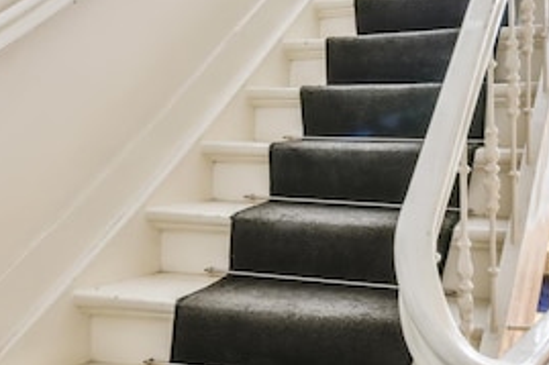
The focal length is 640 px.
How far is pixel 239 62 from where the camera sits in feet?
7.37

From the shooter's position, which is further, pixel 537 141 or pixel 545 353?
pixel 537 141

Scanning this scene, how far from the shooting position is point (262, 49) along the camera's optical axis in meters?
2.33

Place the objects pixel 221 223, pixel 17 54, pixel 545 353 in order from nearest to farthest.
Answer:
pixel 545 353, pixel 17 54, pixel 221 223

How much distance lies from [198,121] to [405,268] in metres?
1.31

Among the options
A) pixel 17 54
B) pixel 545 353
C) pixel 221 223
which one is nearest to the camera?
pixel 545 353

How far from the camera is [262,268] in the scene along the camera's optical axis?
1750 mm

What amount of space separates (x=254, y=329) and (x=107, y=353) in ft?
1.32

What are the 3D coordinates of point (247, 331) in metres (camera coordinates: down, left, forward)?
(0.35, 0.06, 1.49)

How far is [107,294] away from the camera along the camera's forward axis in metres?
1.59

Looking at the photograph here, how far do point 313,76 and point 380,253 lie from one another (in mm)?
966

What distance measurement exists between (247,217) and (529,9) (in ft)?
2.94

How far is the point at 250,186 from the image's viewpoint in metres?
2.04

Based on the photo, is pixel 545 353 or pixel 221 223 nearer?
pixel 545 353

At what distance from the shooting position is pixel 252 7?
232 cm

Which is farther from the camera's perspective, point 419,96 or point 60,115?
point 419,96

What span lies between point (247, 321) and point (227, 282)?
24 centimetres

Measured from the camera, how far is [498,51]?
2.03 metres

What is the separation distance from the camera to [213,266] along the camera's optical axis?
5.92 feet

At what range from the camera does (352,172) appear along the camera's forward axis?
1895 mm

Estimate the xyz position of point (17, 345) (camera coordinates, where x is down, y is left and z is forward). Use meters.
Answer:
(0.36, 0.57, 1.45)

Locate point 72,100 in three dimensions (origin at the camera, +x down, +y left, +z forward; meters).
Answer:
(-0.20, 0.50, 1.59)

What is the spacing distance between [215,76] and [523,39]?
3.23 feet
